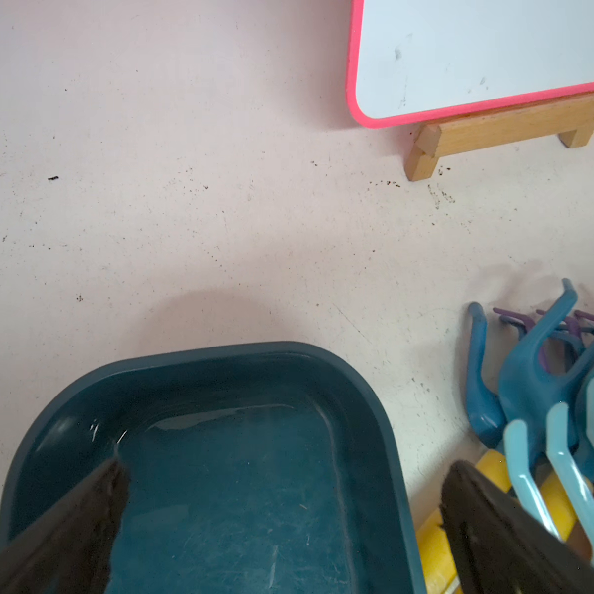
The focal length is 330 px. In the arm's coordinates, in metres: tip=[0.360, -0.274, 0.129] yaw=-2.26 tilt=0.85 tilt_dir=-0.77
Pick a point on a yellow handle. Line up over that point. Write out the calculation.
Yellow handle: at (430, 535)
Spot straight below the gripper: (264, 454)
Gap right in the picture ≈ 0.090 m
Gap up in the picture ≈ -0.036 m
Picture right, in the arm's axes = (cos(yaw), sin(yaw)) = (cos(-2.26), sin(-2.26)) = (-0.636, -0.772)
Picture up, in the arm's axes = (-sin(yaw), cos(yaw)) = (0.772, -0.636)
Move = gap right × picture right + gap up × picture up = 0.090 × (-0.636, -0.772) + (-0.036) × (0.772, -0.636) = (-0.085, -0.047) m
New position = tip + move = (0.360, -0.274) + (-0.085, -0.047) = (0.275, -0.321) m
Length of the move = √((-0.085)² + (-0.047)²) = 0.097 m
Lined up before moving (within 0.02 m)? 0.097 ≥ 0.02, so no
